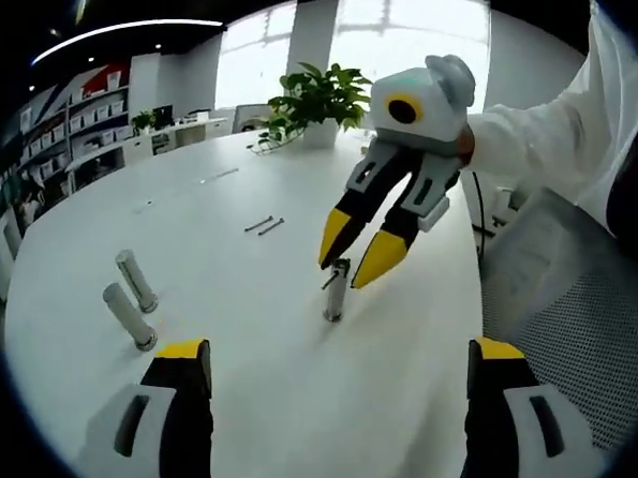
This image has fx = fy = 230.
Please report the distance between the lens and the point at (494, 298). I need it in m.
About 0.227 meters.
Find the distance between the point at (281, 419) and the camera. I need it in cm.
About 11.8 centimeters.
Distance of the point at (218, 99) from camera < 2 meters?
No.
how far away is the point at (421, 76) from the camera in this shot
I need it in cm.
About 12.1 centimeters.
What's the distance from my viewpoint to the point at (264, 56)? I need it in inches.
About 98.4 inches.
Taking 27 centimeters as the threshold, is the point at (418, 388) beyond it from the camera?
No.
